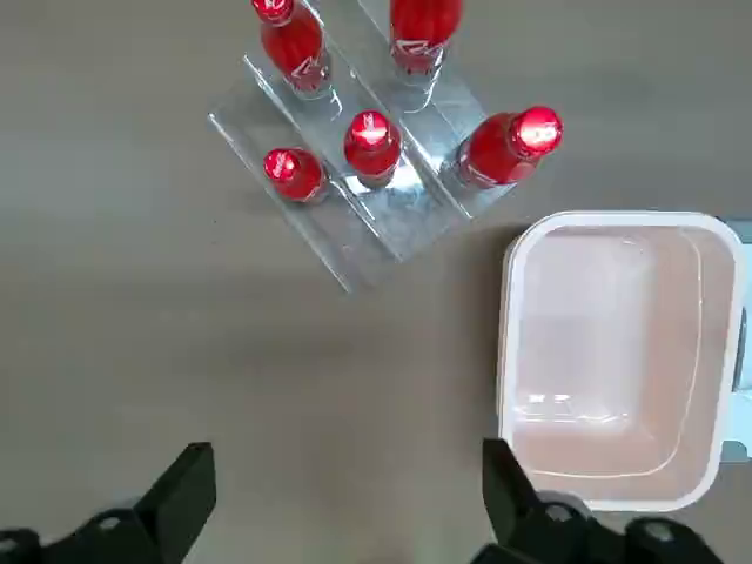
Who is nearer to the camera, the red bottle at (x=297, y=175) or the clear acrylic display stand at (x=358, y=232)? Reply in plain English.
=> The red bottle.
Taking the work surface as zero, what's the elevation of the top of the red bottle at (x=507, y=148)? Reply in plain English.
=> It reaches 0.324 m.
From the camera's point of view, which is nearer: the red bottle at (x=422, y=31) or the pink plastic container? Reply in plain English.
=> Pretty sure it's the red bottle.
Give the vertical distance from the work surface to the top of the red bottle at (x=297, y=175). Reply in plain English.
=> Its top is 0.207 m up.
